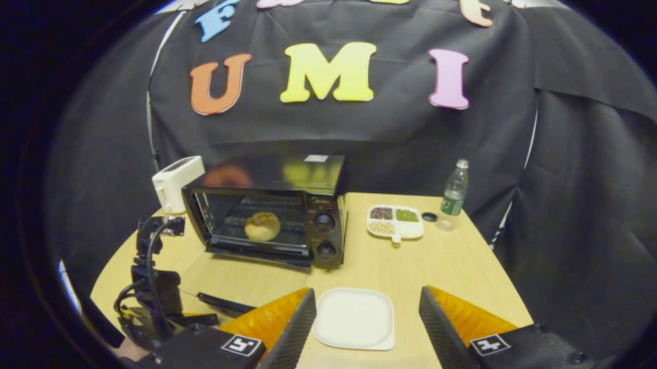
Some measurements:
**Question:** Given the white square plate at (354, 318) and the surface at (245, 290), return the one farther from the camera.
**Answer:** The surface at (245, 290)

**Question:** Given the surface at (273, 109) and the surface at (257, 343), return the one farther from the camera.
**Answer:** The surface at (273, 109)

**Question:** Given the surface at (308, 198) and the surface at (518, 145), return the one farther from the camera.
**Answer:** The surface at (518, 145)

